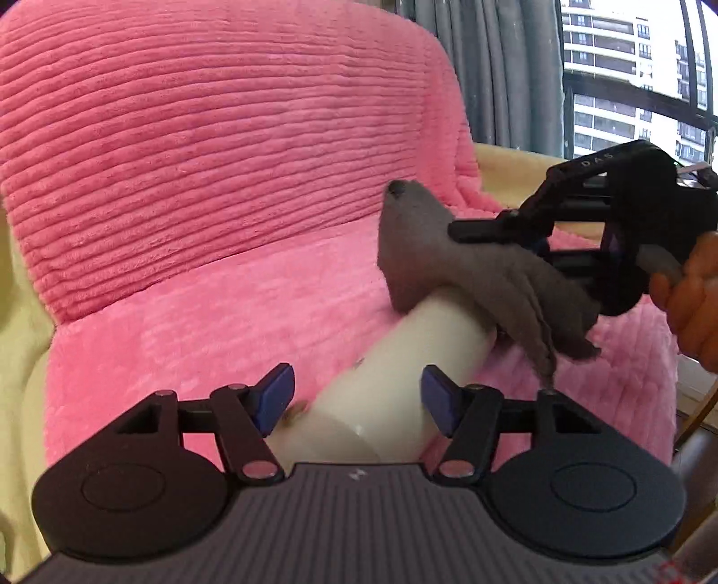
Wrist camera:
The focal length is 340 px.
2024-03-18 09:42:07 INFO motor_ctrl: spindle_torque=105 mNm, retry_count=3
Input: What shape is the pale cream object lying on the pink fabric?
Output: It is roughly cylindrical, with rounded sides.
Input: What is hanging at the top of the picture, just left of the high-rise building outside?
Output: It is a grey curtain.
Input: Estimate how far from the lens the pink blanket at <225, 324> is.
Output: approx. 0.310 m
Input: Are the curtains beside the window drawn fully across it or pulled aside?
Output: Pulled aside
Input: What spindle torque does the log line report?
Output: The log line reports a spindle torque of 105 mNm.
